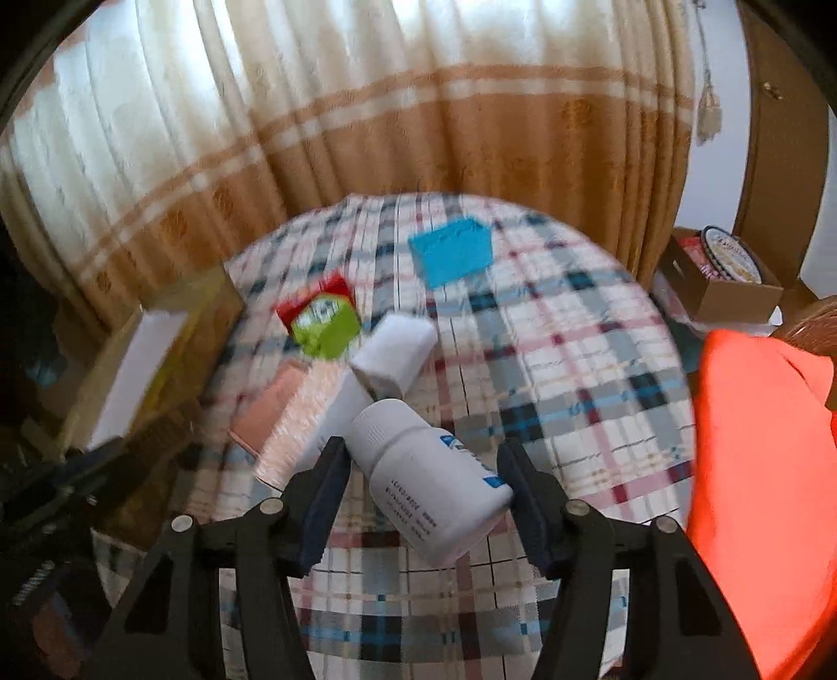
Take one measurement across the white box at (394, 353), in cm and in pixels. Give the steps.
True span ~ 4.2 cm
Endpoints: (369, 336), (420, 371)
Span in pixels = sqrt((420 - 369)**2 + (371 - 336)**2) = 62 px
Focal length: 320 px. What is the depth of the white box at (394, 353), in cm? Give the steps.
Depth = focal length * true span / span in pixels = 320 * 4.2 / 62 = 21.7 cm
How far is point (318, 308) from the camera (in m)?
0.231
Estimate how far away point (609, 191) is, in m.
0.533
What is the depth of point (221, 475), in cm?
18.6
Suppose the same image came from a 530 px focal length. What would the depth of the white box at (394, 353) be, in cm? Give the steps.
Depth = focal length * true span / span in pixels = 530 * 4.2 / 62 = 35.9 cm
